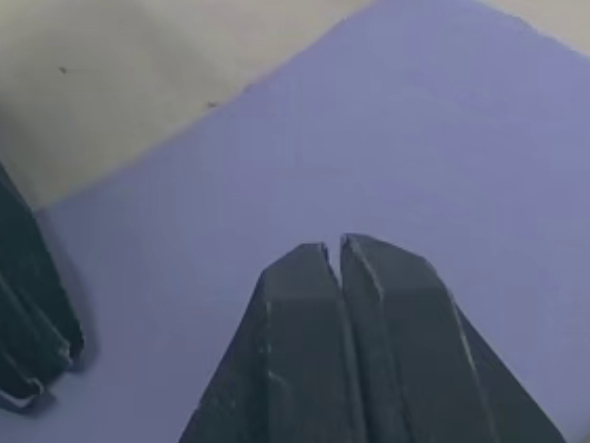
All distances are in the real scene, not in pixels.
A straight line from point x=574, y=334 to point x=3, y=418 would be seven centimetres long.
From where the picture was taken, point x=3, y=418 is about ten centimetres away.
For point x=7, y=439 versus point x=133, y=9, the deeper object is point x=133, y=9.
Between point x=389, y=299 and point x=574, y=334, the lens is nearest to point x=389, y=299.
